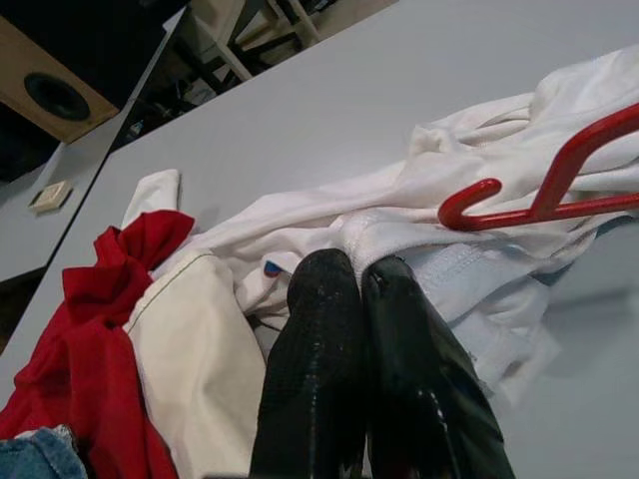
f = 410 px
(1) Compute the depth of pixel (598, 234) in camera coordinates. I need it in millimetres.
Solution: 202 millimetres
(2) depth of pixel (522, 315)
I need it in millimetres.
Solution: 188 millimetres
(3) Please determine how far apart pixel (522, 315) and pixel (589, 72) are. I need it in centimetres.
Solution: 14.4 centimetres
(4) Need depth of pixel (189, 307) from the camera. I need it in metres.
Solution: 0.251 metres
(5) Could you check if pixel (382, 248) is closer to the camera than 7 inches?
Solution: yes
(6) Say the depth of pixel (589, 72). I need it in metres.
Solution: 0.223 metres
